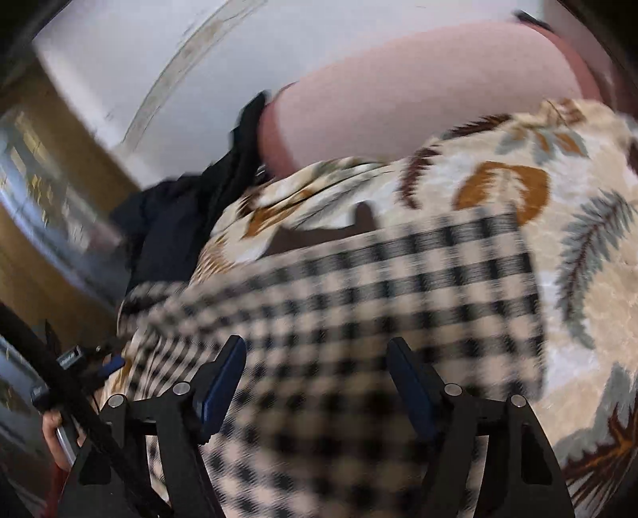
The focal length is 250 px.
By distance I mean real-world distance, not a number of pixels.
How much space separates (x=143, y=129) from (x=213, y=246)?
82.9cm

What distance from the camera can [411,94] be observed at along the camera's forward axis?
0.319m

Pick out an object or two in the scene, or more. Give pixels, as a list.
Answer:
- checked garment (359,303)

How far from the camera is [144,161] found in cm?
90.0

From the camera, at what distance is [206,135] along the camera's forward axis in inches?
29.64

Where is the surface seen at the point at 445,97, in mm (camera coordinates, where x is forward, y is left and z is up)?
(295, -223, 302)

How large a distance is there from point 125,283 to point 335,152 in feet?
3.634

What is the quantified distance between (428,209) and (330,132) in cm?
26.7

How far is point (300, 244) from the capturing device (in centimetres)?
32.1

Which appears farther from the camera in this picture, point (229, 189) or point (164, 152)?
point (164, 152)

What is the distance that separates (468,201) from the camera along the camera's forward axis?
0.243 meters

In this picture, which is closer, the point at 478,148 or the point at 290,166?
the point at 478,148

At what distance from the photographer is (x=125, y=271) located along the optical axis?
93.5 cm

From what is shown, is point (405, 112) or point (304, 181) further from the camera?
point (304, 181)

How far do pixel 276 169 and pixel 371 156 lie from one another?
21.6 cm

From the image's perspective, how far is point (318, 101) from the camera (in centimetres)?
40.1

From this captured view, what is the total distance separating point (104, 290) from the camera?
81.7 cm

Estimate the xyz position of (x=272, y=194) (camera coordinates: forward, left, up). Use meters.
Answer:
(0.485, 0.089, 0.164)
